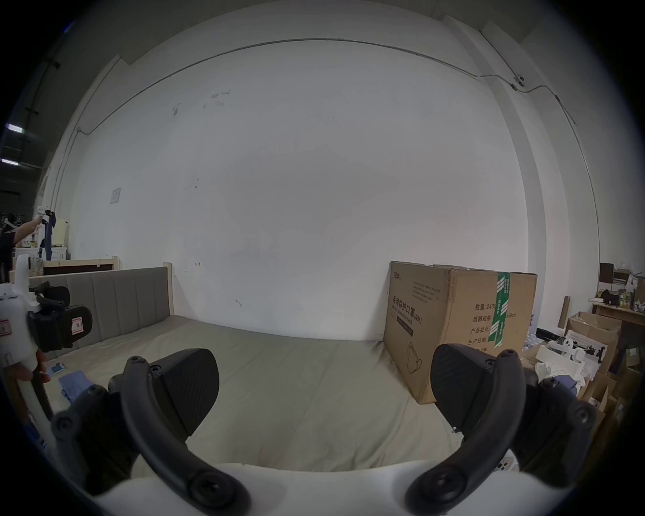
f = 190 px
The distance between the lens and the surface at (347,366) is 30.9 in.
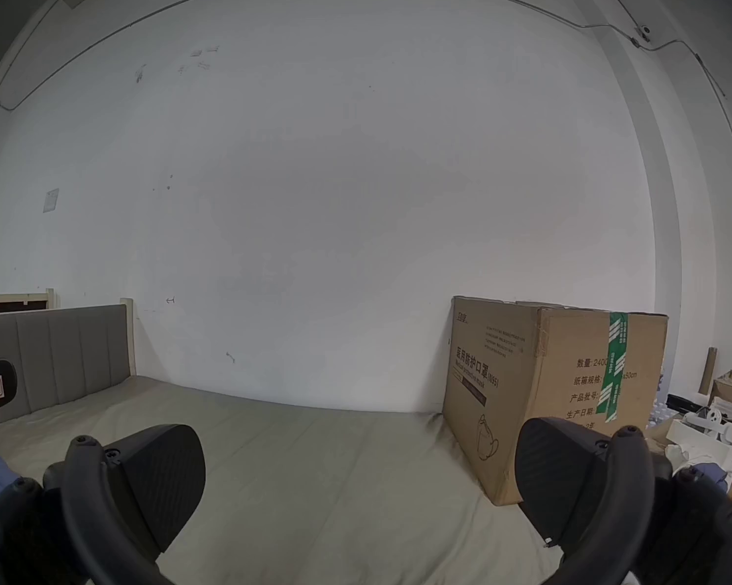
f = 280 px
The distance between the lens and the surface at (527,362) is 20.9 in.
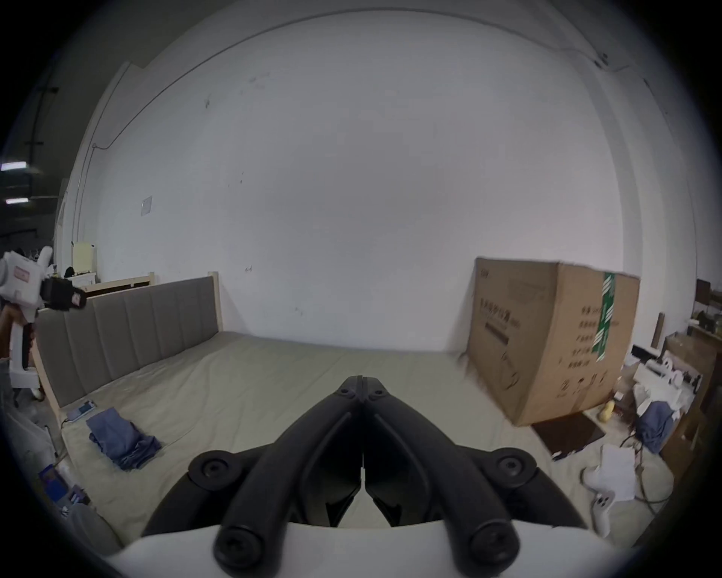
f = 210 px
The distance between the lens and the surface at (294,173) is 40.7 in.
